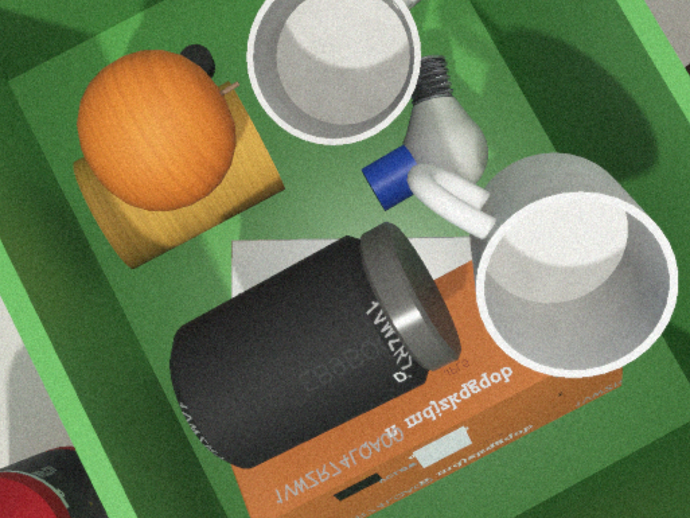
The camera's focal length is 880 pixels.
1. Need depth of the jar near column 312, row 347 from the camera. In cm, please. Tell me briefly.
35.3cm, roughly.
2. For my depth test, please say which of the spot at column 315, row 293 and the cylinder near column 390, row 176 is the farther object. Tell me briefly.
The cylinder near column 390, row 176, by depth.
3. At what distance from the camera does the mug near column 339, row 51 appear? In cm, please. Tell me briefly.
Approximately 50.7cm.
4. Which is nearer to the camera, would you say: the spot at column 642, row 70 or the bulb near column 444, row 125? Tell me briefly.
Going with the spot at column 642, row 70.
5. Report the point-to-point distance between the bulb near column 444, row 125 and the mug near column 339, row 51. In cm, please. Tell me briefly.
About 7.6cm.
6. How much distance separates the camera from the spot at column 98, row 236? In cm, please. Tell me briefly.
I'd say 53.3cm.
7. Straight-line distance, the cylinder near column 390, row 176 to the jar near column 312, row 347? In cm, please. Tell me briefly.
15.0cm
8. The spot at column 223, row 210 from the spot at column 186, row 26, distance? In cm, please. Tell me briefly.
roughly 13.7cm
